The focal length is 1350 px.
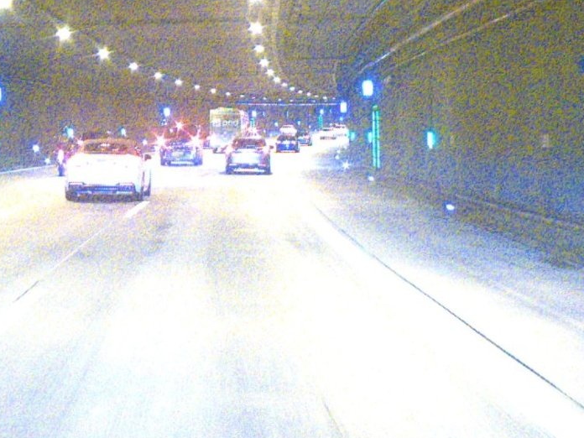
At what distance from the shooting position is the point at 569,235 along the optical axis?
19.9 metres

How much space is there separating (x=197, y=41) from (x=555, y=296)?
42.3 meters

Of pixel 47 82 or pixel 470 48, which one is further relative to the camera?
pixel 47 82

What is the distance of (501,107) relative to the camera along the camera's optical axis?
88.9 ft

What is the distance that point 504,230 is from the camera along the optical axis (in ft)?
72.7

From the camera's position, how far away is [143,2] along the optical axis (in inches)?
1498

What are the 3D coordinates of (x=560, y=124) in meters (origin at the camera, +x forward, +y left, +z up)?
(22.33, -4.37, 1.48)

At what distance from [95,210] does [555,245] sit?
11.1 metres

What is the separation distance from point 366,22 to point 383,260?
29.2 m

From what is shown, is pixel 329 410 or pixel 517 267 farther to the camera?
pixel 517 267

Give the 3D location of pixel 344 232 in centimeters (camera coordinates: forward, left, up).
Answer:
(2201, -84, -20)

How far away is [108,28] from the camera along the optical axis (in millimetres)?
46040

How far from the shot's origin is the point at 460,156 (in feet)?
105

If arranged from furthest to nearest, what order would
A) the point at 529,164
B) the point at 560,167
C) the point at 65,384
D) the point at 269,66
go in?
the point at 269,66
the point at 529,164
the point at 560,167
the point at 65,384

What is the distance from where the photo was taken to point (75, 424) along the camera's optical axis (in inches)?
284

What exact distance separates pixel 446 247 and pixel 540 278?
163 inches

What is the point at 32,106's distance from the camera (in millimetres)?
66102

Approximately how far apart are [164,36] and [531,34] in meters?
28.6

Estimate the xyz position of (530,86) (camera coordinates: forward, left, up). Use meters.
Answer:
(24.29, -4.24, 2.25)

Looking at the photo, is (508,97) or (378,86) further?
(378,86)

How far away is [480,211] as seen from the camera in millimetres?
26245

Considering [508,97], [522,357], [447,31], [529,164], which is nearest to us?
[522,357]

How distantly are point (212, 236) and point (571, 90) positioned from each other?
6084 mm
